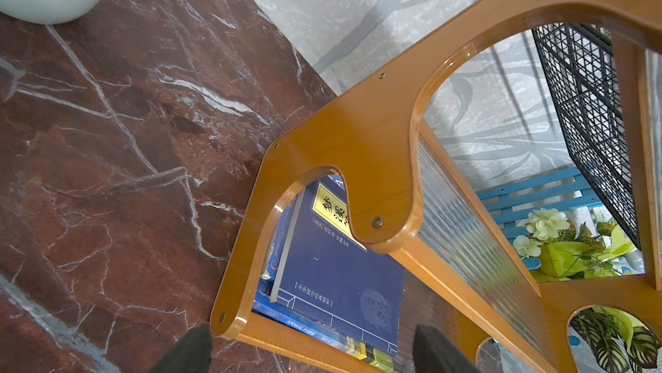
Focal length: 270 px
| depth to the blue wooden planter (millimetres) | 623 |
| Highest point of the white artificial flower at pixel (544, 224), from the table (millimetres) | 221 |
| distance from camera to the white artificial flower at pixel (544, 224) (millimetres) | 470 |
